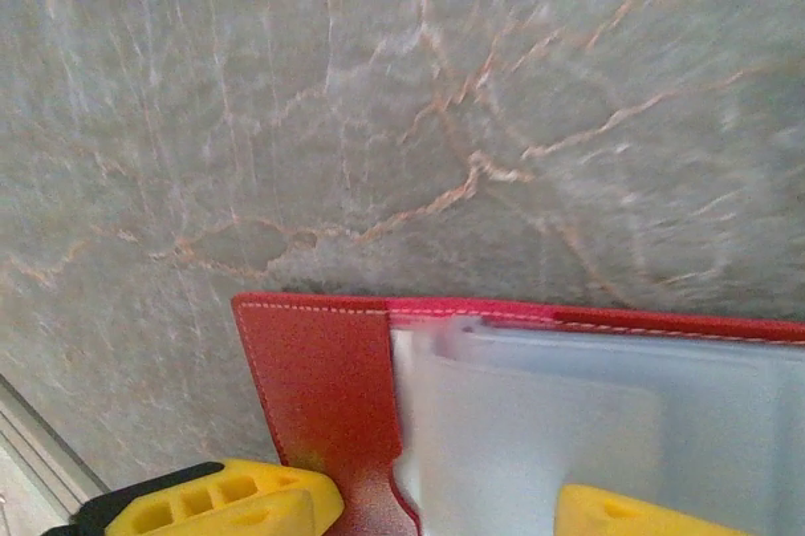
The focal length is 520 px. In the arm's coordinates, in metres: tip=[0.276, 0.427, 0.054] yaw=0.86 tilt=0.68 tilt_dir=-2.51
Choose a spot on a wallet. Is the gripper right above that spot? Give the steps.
Wallet: pixel (448, 411)
Where the gripper would land: (510, 442)
Error right in the image: about -0.018 m
Error up in the image: about 0.002 m
Image right, in the arm's axes = (cos(yaw), sin(yaw)) = (cos(0.86), sin(0.86)) = (0.652, 0.758)
Image up, in the arm's axes = (-sin(yaw), cos(yaw)) = (-0.758, 0.652)
Move = error right * image right + error up * image up = -0.018 * (0.652, 0.758) + 0.002 * (-0.758, 0.652) = (-0.013, -0.012) m
Goal = tip + move = (0.276, 0.427) + (-0.013, -0.012) = (0.263, 0.415) m
Distance to move = sqrt((-0.013)^2 + (-0.012)^2) = 0.018 m
Lined up (within 0.02 m)? 0.018 < 0.02, so yes
